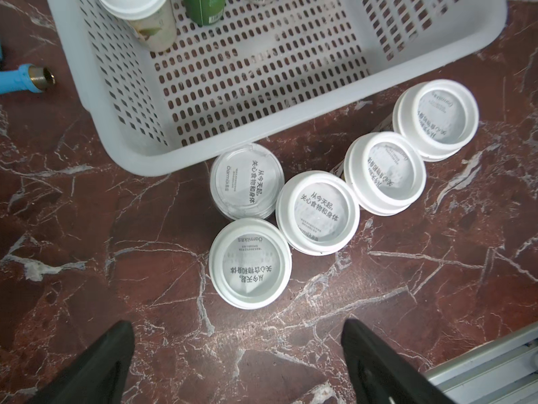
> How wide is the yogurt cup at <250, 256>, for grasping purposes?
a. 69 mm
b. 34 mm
a
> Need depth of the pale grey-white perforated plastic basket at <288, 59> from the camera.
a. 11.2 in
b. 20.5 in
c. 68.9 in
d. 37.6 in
a
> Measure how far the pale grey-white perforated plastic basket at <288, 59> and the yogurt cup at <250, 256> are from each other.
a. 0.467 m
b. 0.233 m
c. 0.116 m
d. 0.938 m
b
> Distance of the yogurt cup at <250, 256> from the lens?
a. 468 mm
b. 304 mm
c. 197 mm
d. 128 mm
c
